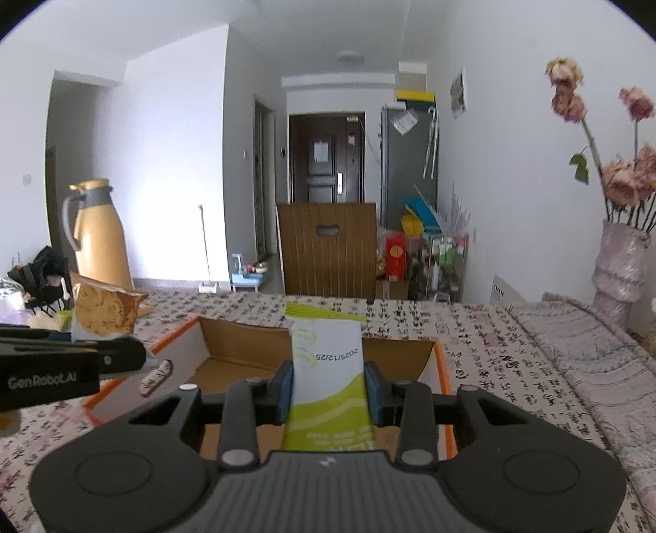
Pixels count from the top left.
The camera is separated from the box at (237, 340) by 406 mm.
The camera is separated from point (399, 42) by 2381 mm.
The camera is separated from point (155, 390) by 312 mm.
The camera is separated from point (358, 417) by 106 mm.
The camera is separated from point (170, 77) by 2154 mm.
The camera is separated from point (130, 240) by 2823 mm.
